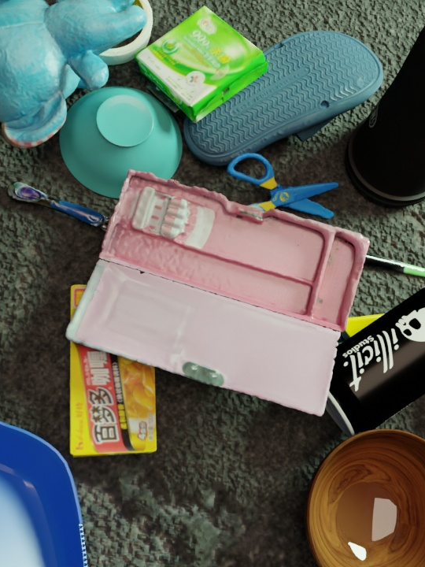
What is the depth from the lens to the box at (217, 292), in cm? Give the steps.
Edge pixels: (99, 254), (344, 327)
Real span across the line of sight ≈ 22.8 cm
Apparent span = √((344 - 99)² + (327 - 254)²) = 256 px
Focal length ≈ 720 px
Distance from the camera = focal length · real span / apparent span = 720 · 22.8 / 256 = 64.1 cm
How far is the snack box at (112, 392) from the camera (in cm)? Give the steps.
Edge pixels: (77, 343), (77, 457)
Real span across the line of sight ≈ 10.2 cm
Apparent span = 457 - 343 = 114 px
Distance from the camera = focal length · real span / apparent span = 720 · 10.2 / 114 = 64.4 cm
